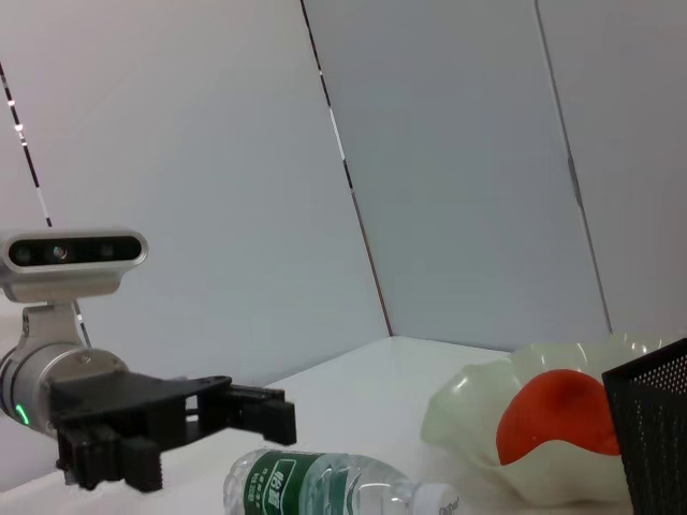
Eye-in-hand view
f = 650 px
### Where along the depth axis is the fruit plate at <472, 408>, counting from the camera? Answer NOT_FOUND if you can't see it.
Looks like 53.3cm.

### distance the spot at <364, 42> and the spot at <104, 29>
Estimated: 32.2cm.

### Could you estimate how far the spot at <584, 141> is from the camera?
I'd estimate 59.3cm.

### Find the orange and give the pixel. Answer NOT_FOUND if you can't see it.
<553, 412>

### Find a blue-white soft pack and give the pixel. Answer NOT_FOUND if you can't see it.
NOT_FOUND

